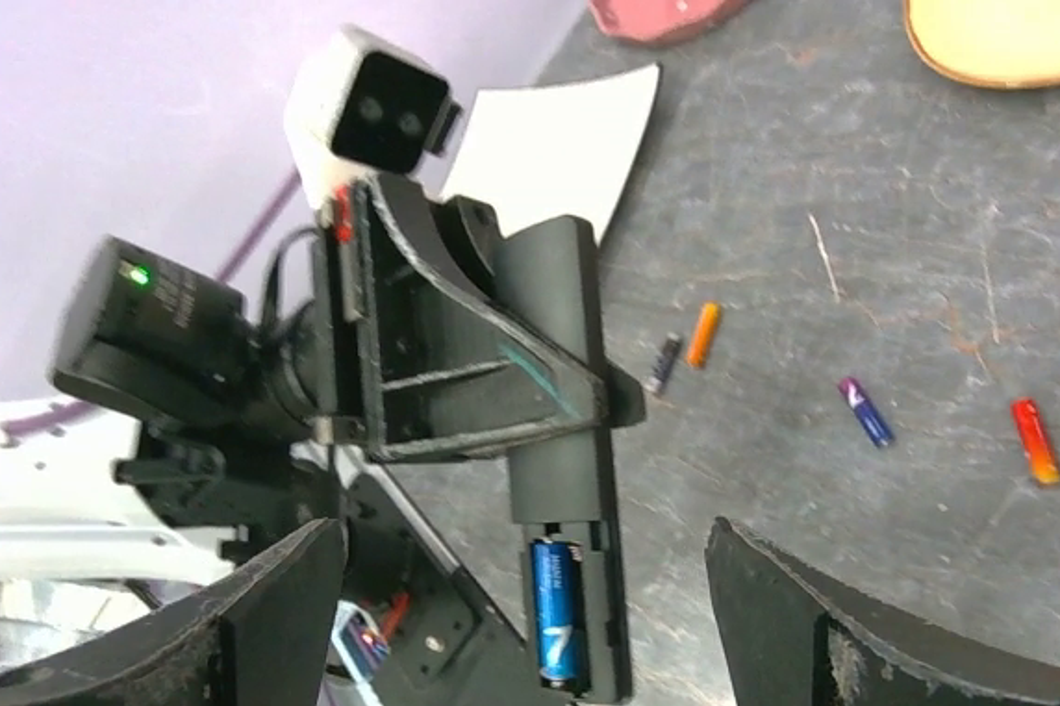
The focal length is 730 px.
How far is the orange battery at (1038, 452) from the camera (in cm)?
35.3
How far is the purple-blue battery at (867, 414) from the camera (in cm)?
40.2
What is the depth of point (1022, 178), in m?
0.391
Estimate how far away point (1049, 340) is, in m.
0.358
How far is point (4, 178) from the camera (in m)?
0.549
